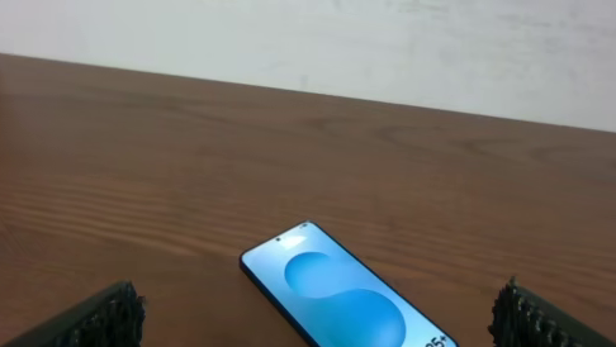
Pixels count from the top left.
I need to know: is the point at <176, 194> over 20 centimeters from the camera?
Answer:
yes
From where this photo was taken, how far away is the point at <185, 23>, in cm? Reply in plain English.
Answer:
About 57.3 centimeters.
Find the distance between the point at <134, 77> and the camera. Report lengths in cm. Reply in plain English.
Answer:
It's roughly 59.7 centimeters from the lens.
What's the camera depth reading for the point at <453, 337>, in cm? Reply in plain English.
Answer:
Depth: 28.2 centimeters.
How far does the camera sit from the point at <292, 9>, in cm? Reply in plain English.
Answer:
It's roughly 54.7 centimeters from the lens.
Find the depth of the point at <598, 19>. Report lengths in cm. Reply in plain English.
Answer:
That's 51.0 centimeters.
